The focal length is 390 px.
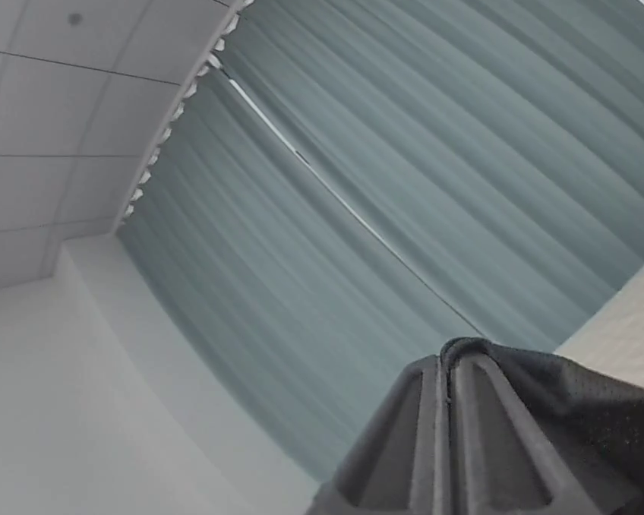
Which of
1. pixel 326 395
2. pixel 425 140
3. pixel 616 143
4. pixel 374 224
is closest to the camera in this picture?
pixel 616 143

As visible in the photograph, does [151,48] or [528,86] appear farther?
[151,48]

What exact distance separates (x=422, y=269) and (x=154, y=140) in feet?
6.650

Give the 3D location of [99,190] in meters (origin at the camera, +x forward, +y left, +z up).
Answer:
(2.703, 1.577, 0.392)

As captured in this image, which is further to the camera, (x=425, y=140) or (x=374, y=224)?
(x=374, y=224)

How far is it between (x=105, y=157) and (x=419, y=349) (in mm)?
2262

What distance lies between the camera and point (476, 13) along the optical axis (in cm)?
148.8

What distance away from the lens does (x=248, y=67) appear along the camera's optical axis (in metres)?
2.212

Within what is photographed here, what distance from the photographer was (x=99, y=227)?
3.006 meters

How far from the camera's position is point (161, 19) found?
1.934 meters

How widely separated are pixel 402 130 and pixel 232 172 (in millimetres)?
1120

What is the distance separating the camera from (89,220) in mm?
2869

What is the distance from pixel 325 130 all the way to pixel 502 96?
0.936m

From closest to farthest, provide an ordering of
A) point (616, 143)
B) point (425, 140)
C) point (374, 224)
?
point (616, 143) < point (425, 140) < point (374, 224)

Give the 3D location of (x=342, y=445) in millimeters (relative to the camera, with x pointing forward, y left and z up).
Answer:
(2477, -85, -1177)

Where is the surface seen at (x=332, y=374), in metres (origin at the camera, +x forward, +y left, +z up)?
(2.371, -0.043, -0.685)

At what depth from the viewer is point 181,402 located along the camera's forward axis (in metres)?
2.657

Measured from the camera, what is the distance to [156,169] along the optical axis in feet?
9.173

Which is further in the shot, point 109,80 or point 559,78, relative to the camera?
point 109,80

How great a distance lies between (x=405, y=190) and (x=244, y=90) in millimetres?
1162

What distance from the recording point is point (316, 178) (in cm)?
211.6

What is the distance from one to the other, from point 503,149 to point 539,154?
0.558 feet

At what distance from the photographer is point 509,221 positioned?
1.653 m
